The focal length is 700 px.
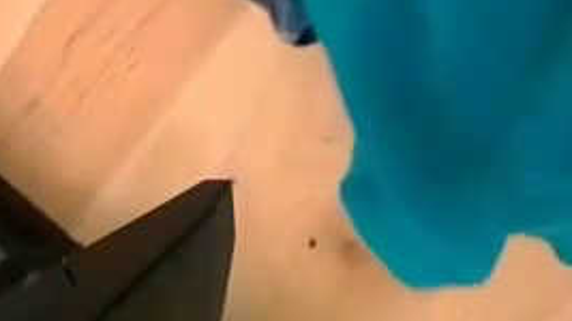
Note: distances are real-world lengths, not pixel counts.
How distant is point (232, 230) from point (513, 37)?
0.055m

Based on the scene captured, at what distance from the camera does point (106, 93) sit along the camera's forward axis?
7.66 inches

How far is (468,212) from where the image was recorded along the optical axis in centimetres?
12.6

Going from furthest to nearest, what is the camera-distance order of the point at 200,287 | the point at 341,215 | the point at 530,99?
1. the point at 341,215
2. the point at 530,99
3. the point at 200,287

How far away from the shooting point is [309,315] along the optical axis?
208 millimetres

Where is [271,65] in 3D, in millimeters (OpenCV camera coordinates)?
(-4, -25, 179)

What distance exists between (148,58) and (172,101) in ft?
0.043

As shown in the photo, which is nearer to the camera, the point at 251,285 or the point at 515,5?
the point at 515,5

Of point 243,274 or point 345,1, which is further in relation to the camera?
point 243,274

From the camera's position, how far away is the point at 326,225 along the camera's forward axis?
0.194m

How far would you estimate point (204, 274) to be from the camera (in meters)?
0.093

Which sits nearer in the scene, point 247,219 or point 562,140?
point 562,140

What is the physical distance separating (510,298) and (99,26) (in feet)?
0.438

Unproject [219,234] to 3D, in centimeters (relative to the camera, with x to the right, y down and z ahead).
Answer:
(-0.9, 1.0, 9.9)

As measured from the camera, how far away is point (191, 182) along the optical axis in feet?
0.655

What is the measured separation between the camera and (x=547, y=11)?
4.28 inches

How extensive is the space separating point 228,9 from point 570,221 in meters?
0.097

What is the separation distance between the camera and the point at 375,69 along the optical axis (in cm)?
11.4

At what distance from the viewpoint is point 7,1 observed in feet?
0.627

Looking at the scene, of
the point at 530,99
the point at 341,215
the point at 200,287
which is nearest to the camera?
the point at 200,287

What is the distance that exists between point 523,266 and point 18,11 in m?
0.153

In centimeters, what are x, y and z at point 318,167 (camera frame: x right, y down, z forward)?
(0.9, 0.2, 18.8)
